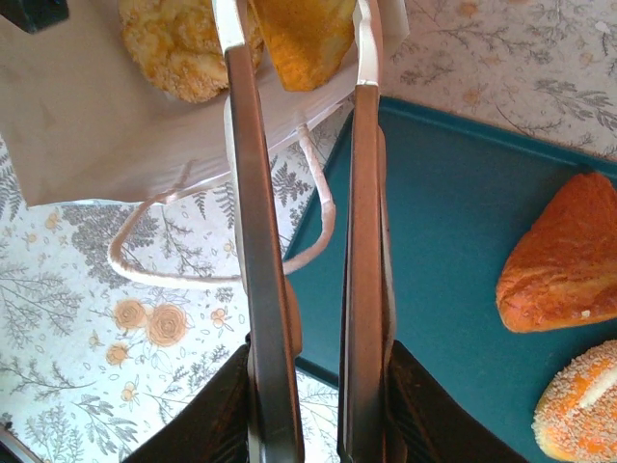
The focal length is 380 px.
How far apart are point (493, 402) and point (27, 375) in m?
0.425

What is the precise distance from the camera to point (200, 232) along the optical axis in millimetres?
372

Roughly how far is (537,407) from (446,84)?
29.9 centimetres

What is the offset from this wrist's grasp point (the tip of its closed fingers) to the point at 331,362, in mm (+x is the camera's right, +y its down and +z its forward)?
(16, 77, 227)

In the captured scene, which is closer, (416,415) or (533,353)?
(416,415)

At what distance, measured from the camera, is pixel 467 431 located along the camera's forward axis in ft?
0.180

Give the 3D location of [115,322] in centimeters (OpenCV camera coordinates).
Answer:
(-18.9, 8.5, 36.2)

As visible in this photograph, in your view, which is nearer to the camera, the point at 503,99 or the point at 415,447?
the point at 415,447

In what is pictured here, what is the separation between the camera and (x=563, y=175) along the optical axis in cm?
33.5

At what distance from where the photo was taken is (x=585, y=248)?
0.272 metres

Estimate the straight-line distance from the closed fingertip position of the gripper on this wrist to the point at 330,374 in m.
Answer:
0.241

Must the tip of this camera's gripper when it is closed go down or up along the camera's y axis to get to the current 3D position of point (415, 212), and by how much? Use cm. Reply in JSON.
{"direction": "up", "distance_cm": 5.3}

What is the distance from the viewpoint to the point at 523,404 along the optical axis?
11.56 inches

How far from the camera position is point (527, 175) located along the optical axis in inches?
13.34

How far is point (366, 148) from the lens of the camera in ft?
0.325

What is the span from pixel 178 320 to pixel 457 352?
0.251 m

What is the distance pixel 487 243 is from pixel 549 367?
0.110 m

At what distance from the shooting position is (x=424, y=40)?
39.2 cm

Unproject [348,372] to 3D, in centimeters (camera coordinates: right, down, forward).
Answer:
(0.8, 3.0, 8.1)

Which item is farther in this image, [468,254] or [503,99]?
[503,99]

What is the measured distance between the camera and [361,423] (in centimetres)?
7.6

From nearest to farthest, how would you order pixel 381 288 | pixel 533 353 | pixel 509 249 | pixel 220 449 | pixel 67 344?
1. pixel 220 449
2. pixel 381 288
3. pixel 533 353
4. pixel 509 249
5. pixel 67 344

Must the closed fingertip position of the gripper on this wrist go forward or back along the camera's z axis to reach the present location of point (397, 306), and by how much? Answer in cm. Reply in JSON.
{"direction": "forward", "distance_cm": 23.0}

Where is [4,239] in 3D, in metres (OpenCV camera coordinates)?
(-0.330, 0.005, 0.401)

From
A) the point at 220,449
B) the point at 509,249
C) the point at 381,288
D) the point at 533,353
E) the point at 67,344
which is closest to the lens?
the point at 220,449

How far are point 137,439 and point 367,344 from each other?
341 millimetres

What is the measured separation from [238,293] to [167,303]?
0.071m
